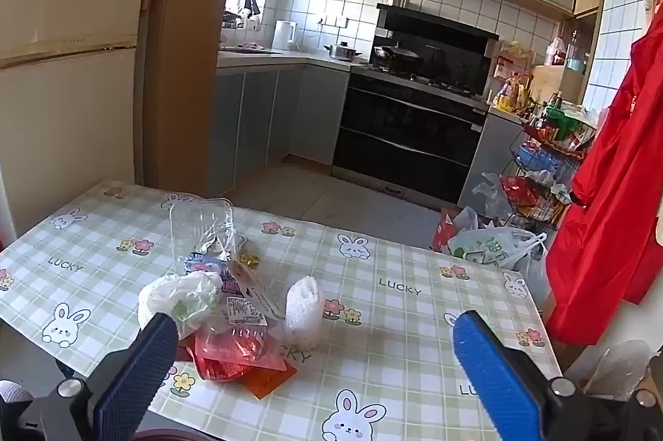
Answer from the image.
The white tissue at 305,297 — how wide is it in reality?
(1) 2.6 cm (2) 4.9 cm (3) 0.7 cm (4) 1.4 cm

2

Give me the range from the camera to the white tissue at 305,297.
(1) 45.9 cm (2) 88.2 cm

1

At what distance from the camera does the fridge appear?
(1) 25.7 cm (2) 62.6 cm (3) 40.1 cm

2

